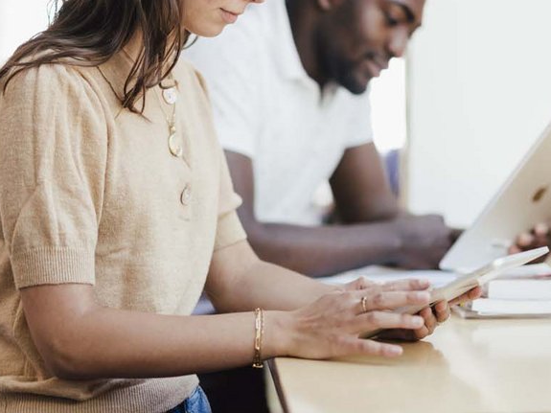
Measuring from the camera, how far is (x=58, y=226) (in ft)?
4.17

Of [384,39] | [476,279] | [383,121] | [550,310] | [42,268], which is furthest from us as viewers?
[383,121]

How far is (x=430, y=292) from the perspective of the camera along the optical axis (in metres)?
1.52

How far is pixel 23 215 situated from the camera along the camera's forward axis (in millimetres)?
1274

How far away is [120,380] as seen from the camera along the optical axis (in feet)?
4.59

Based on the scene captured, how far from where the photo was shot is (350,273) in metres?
2.21

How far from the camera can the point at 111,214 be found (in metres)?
1.37

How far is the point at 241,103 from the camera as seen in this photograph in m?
2.10

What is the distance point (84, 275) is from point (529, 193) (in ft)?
3.58

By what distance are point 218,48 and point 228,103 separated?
108 millimetres

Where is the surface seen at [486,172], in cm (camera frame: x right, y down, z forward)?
(42, -7, 277)

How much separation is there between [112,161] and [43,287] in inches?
6.0

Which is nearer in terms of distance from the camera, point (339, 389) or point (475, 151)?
point (339, 389)

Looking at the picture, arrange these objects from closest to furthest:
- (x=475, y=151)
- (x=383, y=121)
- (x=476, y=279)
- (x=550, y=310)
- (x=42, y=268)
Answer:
(x=42, y=268) < (x=476, y=279) < (x=550, y=310) < (x=475, y=151) < (x=383, y=121)

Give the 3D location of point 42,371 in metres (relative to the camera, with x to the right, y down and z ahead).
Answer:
(-0.23, 0.16, 1.36)

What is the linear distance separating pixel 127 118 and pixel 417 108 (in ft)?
4.72

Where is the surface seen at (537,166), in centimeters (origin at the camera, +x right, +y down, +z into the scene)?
(40, -6, 214)

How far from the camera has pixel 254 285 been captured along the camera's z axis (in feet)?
5.58

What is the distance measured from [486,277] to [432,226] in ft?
2.37

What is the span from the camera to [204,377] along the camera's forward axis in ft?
6.80

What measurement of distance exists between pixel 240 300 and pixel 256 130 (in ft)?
1.77

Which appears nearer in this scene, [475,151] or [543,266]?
[543,266]
